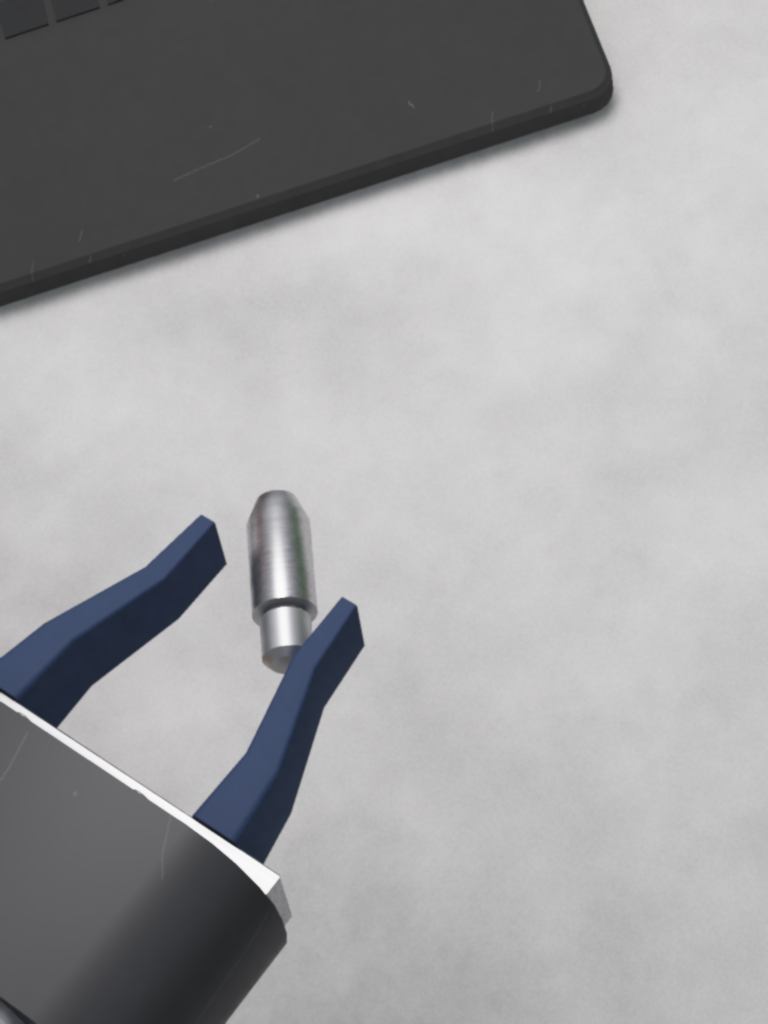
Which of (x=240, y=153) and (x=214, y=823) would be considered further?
(x=240, y=153)

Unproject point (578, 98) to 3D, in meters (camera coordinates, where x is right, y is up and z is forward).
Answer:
(0.064, 0.136, 0.657)

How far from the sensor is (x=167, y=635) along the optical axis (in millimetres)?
615

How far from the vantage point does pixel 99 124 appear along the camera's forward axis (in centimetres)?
68.2

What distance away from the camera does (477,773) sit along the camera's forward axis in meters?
0.582

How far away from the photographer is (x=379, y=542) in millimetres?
617

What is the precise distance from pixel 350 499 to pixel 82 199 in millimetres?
144

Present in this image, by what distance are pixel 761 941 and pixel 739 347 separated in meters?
0.185

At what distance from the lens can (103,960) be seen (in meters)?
0.404

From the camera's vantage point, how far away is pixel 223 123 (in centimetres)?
67.4

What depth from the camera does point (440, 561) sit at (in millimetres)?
611

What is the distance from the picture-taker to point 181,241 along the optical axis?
66.6 cm

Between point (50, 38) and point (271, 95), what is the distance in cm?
8.6

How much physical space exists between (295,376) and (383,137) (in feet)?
0.285

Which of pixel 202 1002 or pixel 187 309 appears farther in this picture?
pixel 187 309

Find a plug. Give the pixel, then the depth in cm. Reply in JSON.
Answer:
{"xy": [281, 576], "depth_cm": 47.2}

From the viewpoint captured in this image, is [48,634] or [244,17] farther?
[244,17]

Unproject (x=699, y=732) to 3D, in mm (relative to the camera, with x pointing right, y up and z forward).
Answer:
(91, -64, 577)
